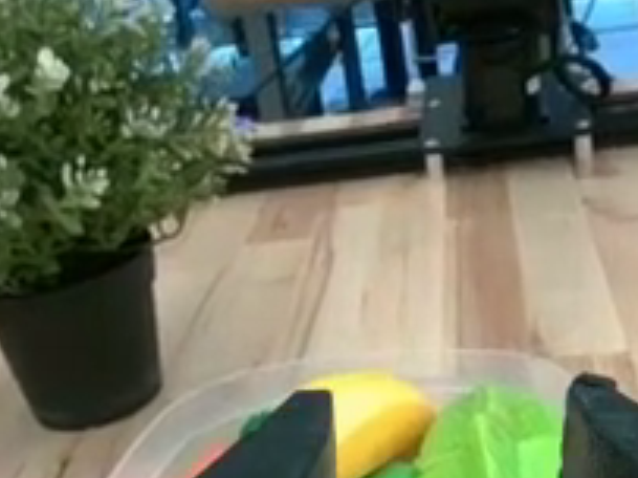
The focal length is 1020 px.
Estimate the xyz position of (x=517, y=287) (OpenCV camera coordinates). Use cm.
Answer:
(10.7, 2.6, 54.7)

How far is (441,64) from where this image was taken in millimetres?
743

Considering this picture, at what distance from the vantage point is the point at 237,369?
0.514 m

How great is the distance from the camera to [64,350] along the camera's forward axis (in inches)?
18.12

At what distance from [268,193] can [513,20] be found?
21.7 centimetres

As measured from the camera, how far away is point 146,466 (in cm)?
36.4

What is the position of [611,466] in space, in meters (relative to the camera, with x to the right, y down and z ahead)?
(0.025, 0.020, 0.087)

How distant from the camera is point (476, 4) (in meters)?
0.692

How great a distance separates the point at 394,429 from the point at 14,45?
216 millimetres

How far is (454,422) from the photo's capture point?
32.2 centimetres

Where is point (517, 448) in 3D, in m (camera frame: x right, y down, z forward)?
(0.060, 0.064, 0.308)

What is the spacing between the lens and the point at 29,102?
40.2 centimetres

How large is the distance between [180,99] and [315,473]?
378 mm

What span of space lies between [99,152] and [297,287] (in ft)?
0.654

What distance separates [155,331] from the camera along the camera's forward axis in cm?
49.6

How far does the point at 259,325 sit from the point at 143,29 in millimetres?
184

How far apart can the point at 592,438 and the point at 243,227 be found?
2.016 feet

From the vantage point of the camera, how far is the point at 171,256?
678 millimetres
